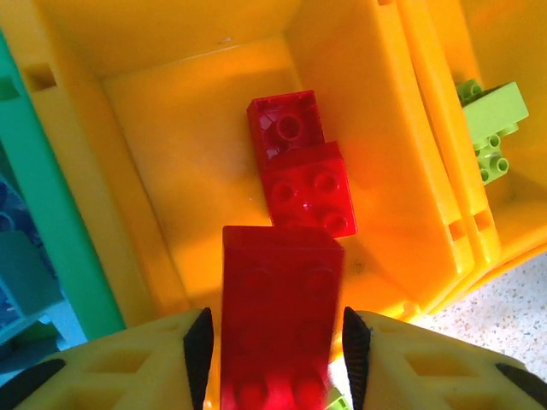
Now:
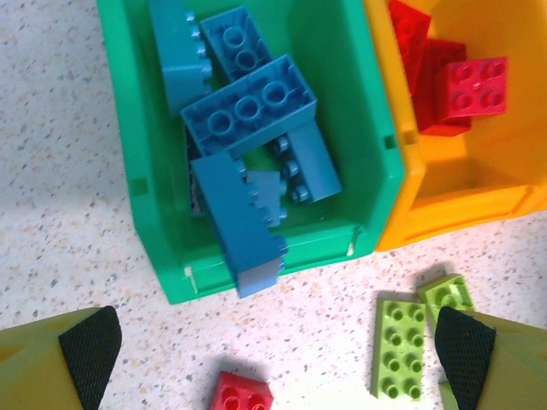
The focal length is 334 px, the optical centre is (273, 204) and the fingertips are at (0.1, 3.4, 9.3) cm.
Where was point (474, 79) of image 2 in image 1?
[302, 199]
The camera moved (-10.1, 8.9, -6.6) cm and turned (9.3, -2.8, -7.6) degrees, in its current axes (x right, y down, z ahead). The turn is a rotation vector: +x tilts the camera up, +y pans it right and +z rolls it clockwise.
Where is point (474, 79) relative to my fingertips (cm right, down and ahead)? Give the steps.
In image 1: (302, 199)
Lens distortion: small
With the camera's turn undone = (302, 199) rotated by (-9.3, 2.8, 7.6) degrees = (316, 259)
Disparity in y = 259 - 79 = 180 px
Pixels from centre = 259 - 204 = 55 px
Depth = (focal length * move down - pixels from centre * move ahead) / disparity = (334 * 8.9 - 55 * (-6.6)) / 180 = (2972.6 - (-363)) / 180 = 3335.6 / 180 = 18.5 cm
Right of the camera ≈ 11.3 cm
Down from the camera ≈ -7.0 cm
Offset = (right, down, depth) - fingertips = (11.3, -7.0, 18.5) - (0.1, 3.4, 9.3) = (11.2, -10.4, 9.2) cm
Between the fingers? no
